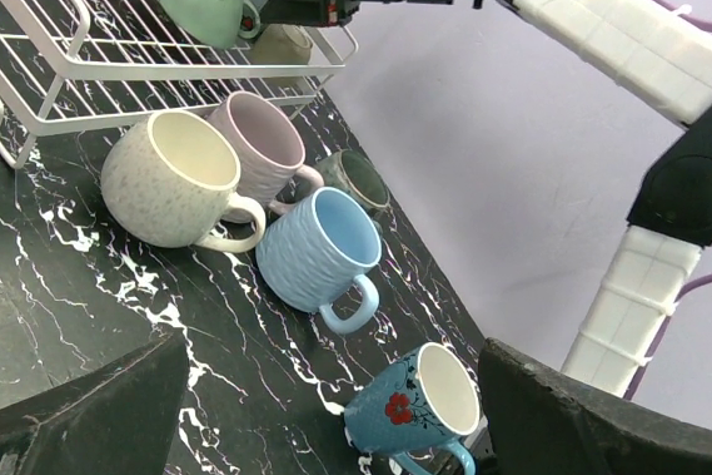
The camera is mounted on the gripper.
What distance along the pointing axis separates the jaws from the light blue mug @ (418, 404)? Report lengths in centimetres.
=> 9.7 cm
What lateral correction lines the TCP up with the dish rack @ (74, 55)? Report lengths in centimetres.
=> left: 15.9 cm
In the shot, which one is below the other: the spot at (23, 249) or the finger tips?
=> the finger tips
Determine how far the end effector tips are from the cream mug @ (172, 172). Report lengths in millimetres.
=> 242 mm
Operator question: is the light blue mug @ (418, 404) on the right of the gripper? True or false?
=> true
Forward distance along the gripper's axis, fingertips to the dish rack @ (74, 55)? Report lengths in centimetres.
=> 21.3 cm
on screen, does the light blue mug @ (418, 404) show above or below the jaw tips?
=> below
